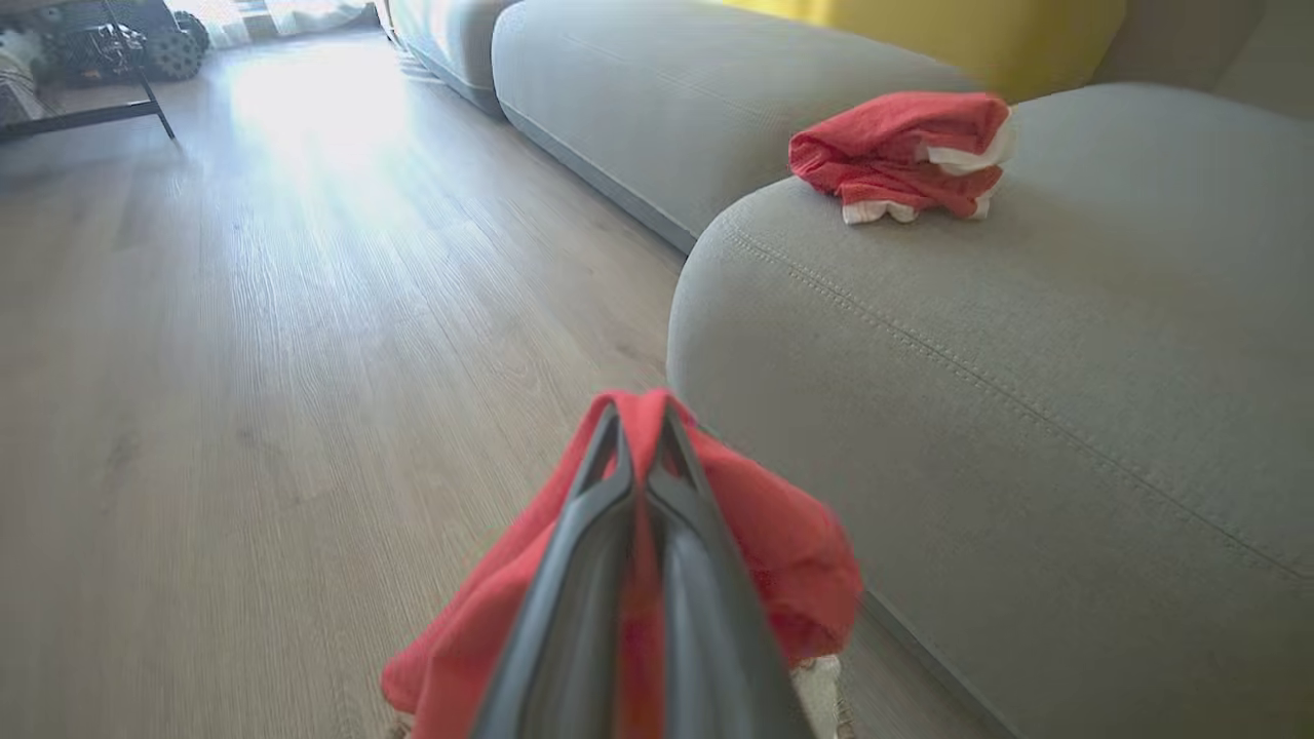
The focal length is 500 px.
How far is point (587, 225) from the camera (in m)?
1.157
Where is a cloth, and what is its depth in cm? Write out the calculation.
Pixel: (905, 155)
Edge pixels: (791, 161), (1011, 153)
Apparent span = sqrt((1011 - 791)^2 + (161 - 153)^2) = 220 px
True span ≈ 17.7 cm
Depth = focal length * true span / apparent span = 500 * 17.7 / 220 = 40.2 cm
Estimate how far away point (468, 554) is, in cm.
58.4
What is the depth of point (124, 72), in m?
2.102
